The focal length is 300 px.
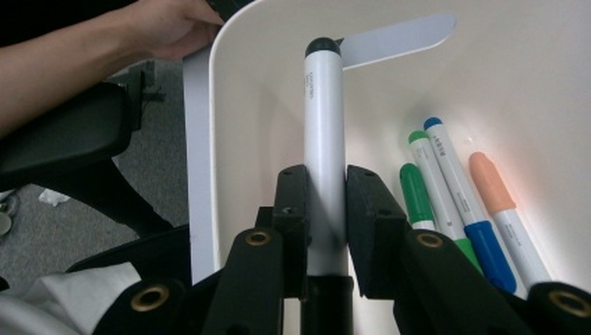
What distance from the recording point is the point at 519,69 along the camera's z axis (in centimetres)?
18.5

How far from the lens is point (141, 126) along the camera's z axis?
1209 millimetres

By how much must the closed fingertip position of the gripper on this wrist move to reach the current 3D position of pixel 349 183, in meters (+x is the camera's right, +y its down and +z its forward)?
(0.009, -0.001, -0.012)

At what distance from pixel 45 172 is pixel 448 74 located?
35.4cm

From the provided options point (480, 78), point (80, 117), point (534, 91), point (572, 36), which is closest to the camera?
point (572, 36)

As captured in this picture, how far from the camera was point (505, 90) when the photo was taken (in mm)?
200

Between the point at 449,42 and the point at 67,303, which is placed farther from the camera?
the point at 67,303

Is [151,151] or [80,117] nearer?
[80,117]

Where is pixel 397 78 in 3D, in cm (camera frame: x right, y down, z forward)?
(7.0, -6.1, 20.7)

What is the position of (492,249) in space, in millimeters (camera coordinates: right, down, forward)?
(128, 53, 195)

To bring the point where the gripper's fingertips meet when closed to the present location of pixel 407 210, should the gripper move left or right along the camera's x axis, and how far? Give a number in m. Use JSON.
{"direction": "right", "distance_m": 0.073}

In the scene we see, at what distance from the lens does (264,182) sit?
0.17 m

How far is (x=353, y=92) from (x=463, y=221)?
0.12 m

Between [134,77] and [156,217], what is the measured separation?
1.02 m

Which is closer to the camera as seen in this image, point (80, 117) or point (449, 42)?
point (449, 42)

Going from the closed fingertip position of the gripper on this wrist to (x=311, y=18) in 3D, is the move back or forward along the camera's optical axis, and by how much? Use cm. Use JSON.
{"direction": "forward", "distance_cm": 4.3}

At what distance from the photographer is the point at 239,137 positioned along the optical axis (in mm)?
144

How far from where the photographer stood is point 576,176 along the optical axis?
0.572 feet

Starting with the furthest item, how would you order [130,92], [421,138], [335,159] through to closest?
[130,92]
[421,138]
[335,159]

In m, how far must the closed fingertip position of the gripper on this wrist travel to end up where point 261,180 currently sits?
0.06

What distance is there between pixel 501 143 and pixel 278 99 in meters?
0.17

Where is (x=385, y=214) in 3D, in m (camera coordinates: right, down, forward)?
(0.022, 0.012, 0.076)

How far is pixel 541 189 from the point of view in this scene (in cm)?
20.0

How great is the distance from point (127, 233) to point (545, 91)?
1.14 m

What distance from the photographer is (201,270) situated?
0.808 feet

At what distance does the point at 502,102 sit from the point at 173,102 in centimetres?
123.3

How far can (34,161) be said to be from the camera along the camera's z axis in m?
0.27
